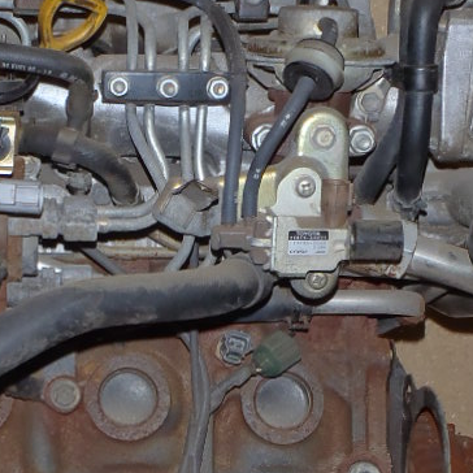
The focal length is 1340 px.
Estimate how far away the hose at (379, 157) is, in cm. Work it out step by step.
Edges: (404, 102), (354, 202)
True size ≈ 7.0 cm
Size in the image = sqrt((404 - 354)^2 + (202 - 102)^2) = 112 px
Distance from the camera = focal length * true size / size in the image = 1340 * 7.0 / 112 = 83.8 cm
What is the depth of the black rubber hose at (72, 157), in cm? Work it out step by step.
Edges: (23, 126), (138, 188)
True size ≈ 8.0 cm
Size in the image = sqrt((138 - 23)^2 + (188 - 126)^2) = 131 px
Distance from the camera = focal length * true size / size in the image = 1340 * 8.0 / 131 = 81.8 cm
